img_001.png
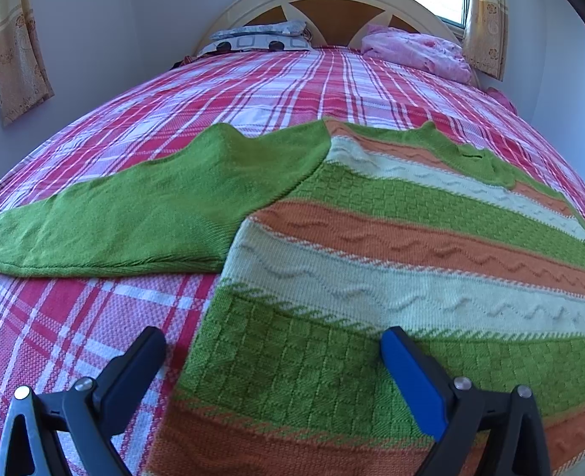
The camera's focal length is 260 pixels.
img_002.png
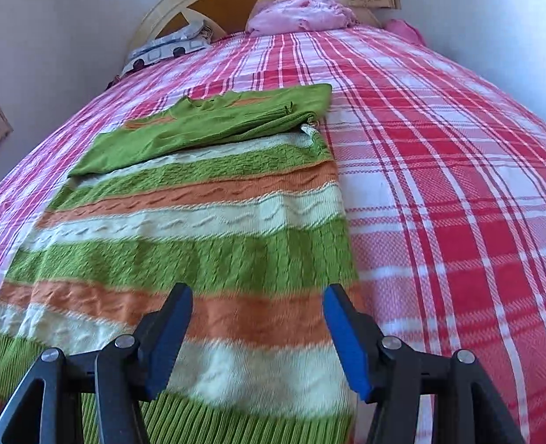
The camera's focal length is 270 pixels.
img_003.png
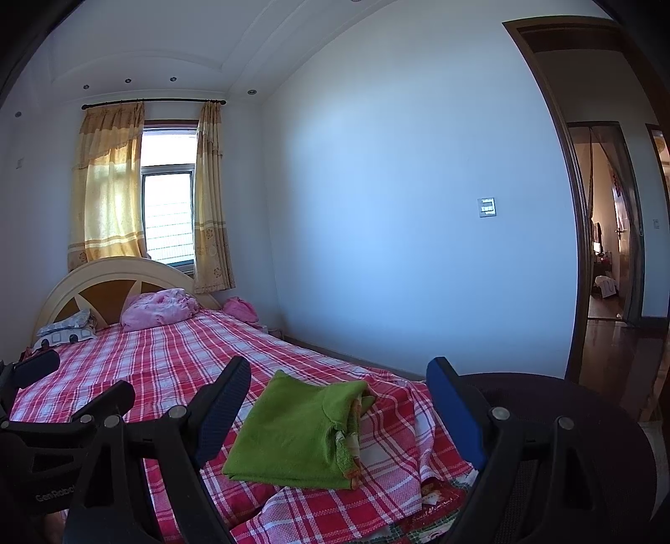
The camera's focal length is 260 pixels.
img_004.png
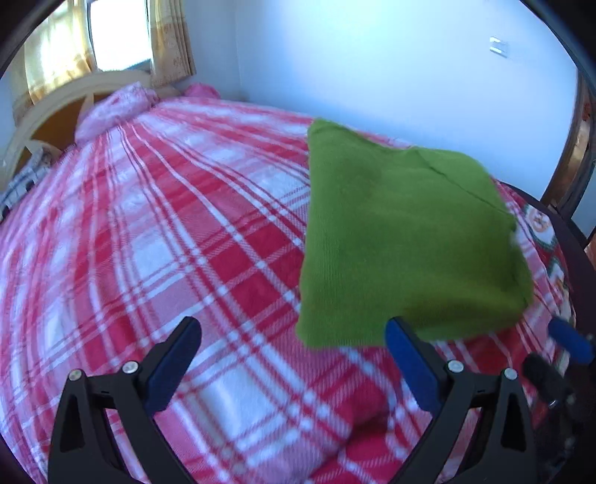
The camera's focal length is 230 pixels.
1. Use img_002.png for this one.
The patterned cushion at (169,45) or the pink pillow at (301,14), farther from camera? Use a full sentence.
Ranking the patterned cushion at (169,45) and the pink pillow at (301,14) by depth, the farther comes out as the patterned cushion.
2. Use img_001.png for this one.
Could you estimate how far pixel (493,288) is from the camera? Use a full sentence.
The picture puts pixel (493,288) at a depth of 11.7cm.
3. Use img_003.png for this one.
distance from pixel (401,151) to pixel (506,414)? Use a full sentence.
A straight line from pixel (401,151) to pixel (506,414) would be 155.8cm long.
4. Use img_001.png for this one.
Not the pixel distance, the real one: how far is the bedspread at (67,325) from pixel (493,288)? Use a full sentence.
The estimated distance from pixel (493,288) to the bedspread at (67,325) is 24.7cm.
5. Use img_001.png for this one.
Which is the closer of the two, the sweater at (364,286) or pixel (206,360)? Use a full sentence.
Of pixel (206,360) and the sweater at (364,286), the one nearer the lens is pixel (206,360).
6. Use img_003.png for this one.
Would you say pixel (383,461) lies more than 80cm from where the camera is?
no
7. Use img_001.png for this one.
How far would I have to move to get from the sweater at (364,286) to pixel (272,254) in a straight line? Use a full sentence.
The vector from the sweater at (364,286) to pixel (272,254) has a length of 4.7cm.
